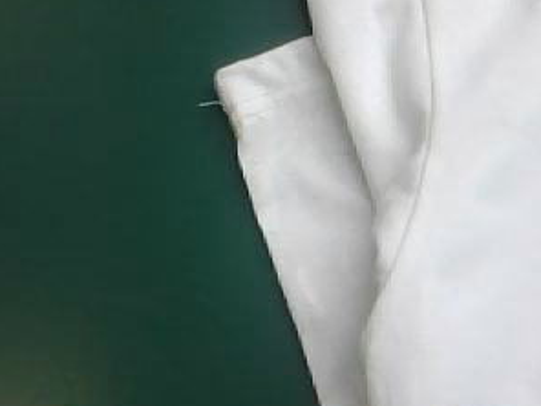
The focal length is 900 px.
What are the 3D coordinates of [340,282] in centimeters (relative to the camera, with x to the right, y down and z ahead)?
(2.6, 3.0, 33.5)

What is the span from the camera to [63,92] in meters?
0.36

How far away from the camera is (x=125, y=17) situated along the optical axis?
36.8 centimetres

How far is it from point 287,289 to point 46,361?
0.10 m

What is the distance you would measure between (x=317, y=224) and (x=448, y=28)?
0.299ft

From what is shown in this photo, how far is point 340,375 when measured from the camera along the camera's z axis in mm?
327

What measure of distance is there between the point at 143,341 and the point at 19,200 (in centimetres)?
7.5

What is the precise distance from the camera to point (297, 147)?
34.8cm

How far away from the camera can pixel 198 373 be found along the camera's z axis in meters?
0.33

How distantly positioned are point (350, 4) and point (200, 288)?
12.4cm

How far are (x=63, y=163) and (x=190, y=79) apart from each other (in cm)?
6.0

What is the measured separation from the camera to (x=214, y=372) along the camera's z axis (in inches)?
13.12

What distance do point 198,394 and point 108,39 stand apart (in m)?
0.15

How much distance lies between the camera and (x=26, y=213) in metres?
0.35

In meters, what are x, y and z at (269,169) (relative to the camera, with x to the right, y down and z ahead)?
(0.000, -0.013, 0.348)

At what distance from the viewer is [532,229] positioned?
33.1 cm

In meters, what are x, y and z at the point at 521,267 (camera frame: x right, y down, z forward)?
(0.091, 0.024, 0.327)

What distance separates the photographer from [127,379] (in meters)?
0.34
